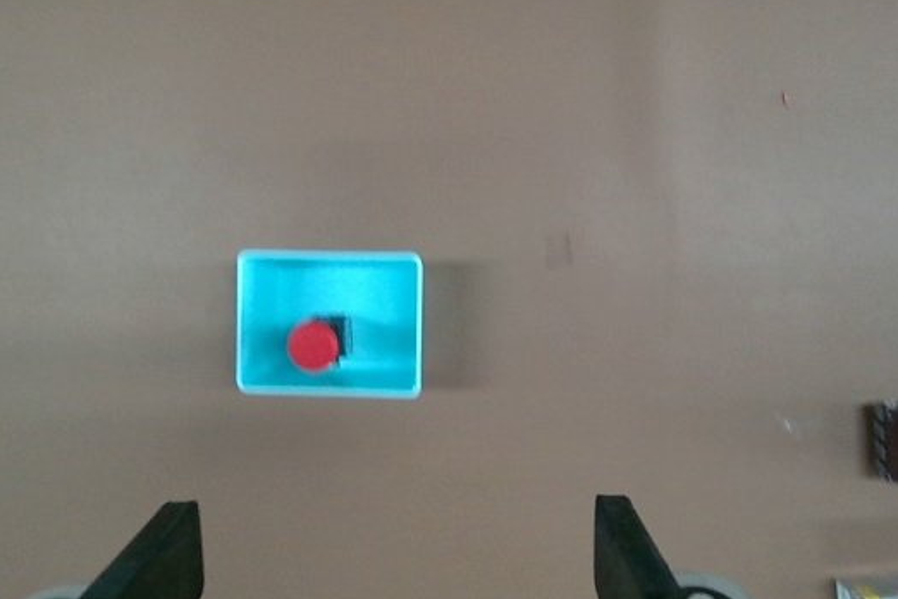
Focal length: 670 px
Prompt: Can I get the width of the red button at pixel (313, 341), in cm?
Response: 3.9 cm.

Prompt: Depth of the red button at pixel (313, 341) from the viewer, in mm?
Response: 505 mm.

